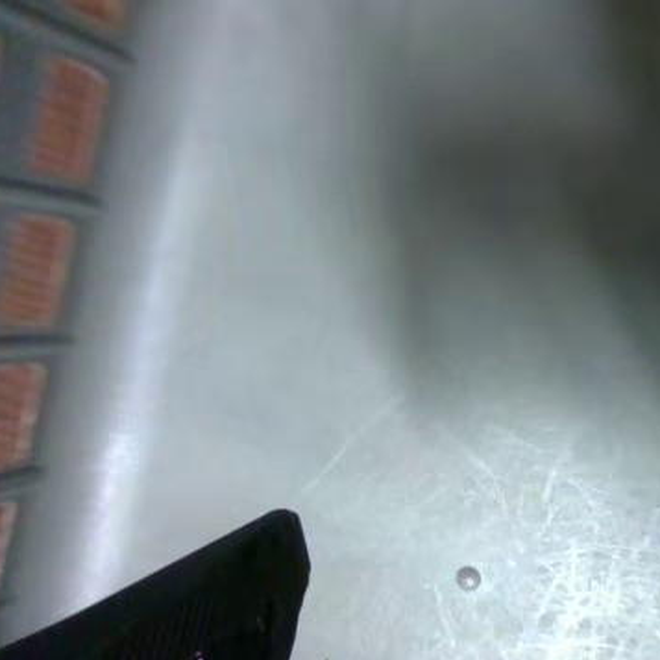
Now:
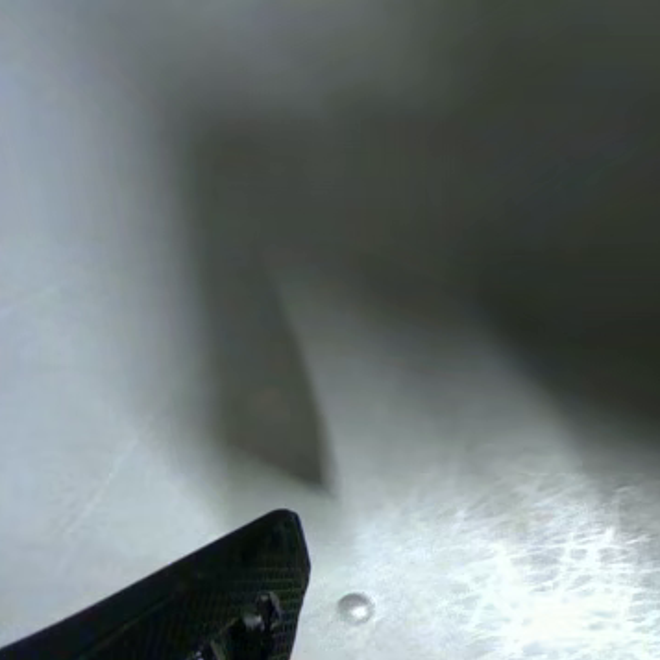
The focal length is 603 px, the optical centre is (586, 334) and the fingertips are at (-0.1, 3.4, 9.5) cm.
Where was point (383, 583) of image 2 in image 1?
[490, 560]
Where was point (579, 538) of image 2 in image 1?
[627, 541]
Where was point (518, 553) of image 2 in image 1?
[583, 549]
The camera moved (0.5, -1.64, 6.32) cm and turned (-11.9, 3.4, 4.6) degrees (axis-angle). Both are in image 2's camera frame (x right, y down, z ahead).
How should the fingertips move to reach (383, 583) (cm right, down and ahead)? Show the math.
Match in image 1: (490, 560)
Lens distortion: small
Without the rotation = (490, 560) rotated by (11.9, -3.4, -4.6) degrees = (472, 435)
Shift in y = 435 - 583 = -148 px
Pixels from centre = 435 - 334 = 101 px
Depth = (focal length × move down - pixels from centre × move ahead) / shift = (603 × (-1.64) - 101 × 6.32) / (-148) = (-988.92 - 638.32) / (-148) = -1627.24 / (-148) = 11.0 cm
Right of the camera = (x - centre x) × depth / focal length = (383 - 586) × 11.0 / 603 = -3.7 cm
Down from the camera = (y - centre y) × depth / focal length = (583 - 334) × 11.0 / 603 = 4.5 cm
Offset = (right, down, depth) - fingertips = (-3.7, 4.5, 11.0) - (-0.1, 3.4, 9.5) = (-3.6, 1.1, 1.5) cm
Is that point where the fingertips would close? maybe
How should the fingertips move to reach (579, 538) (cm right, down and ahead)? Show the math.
Match in image 1: (627, 541)
Lens distortion: small
Without the rotation = (627, 541) rotated by (11.9, -3.4, -4.6) degrees = (601, 406)
Shift in y = 406 - 538 = -132 px
Pixels from centre = 406 - 334 = 72 px
Depth = (focal length × move down - pixels from centre × move ahead) / shift = (603 × (-1.64) - 72 × 6.32) / (-132) = (-988.92 - 455.04) / (-132) = -1443.96 / (-132) = 10.9 cm
Right of the camera = (x - centre x) × depth / focal length = (579 - 586) × 10.9 / 603 = -0.1 cm
Down from the camera = (y - centre y) × depth / focal length = (538 - 334) × 10.9 / 603 = 3.7 cm
Offset = (right, down, depth) - fingertips = (-0.1, 3.7, 10.9) - (-0.1, 3.4, 9.5) = (0.0, 0.3, 1.4) cm
Is that point where the fingertips would close? maybe
